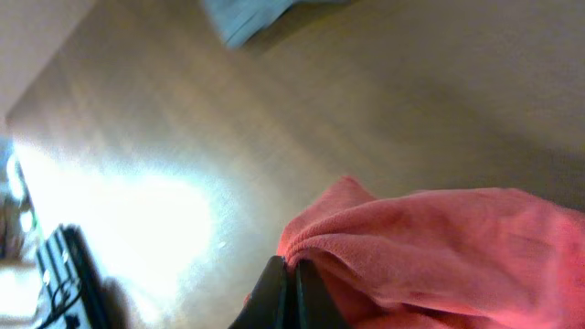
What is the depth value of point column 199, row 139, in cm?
Maybe 38.0 cm.
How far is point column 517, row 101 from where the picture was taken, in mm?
It's about 253 mm away.
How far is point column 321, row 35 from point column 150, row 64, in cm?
The distance is about 27.7 cm.
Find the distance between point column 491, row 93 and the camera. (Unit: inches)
Roughly 10.3 in from the viewpoint.
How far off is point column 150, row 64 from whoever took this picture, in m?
0.459 m from the camera.
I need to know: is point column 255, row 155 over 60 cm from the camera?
No
